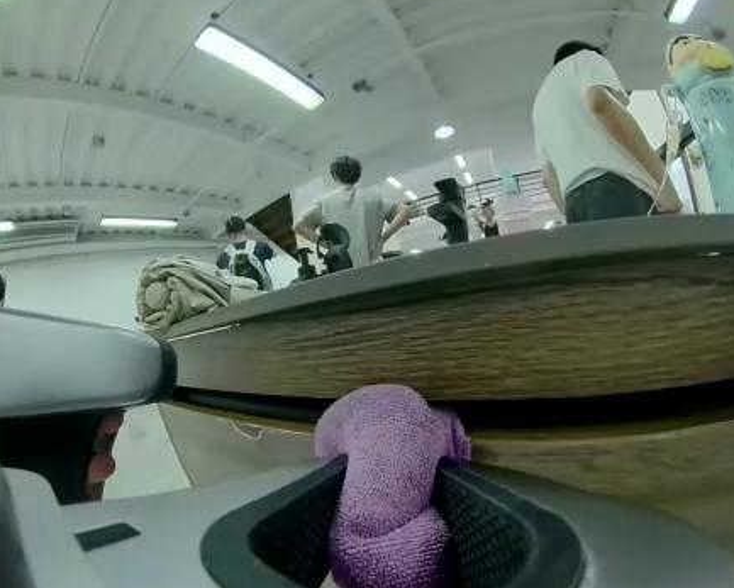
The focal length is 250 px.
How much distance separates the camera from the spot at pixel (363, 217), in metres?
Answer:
Estimated at 1.650 metres.
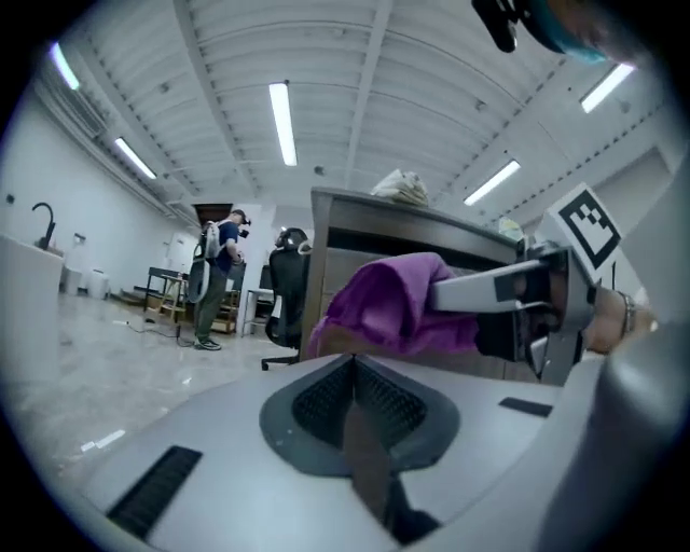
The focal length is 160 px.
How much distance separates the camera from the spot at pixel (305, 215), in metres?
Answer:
Estimated at 3.247 metres.
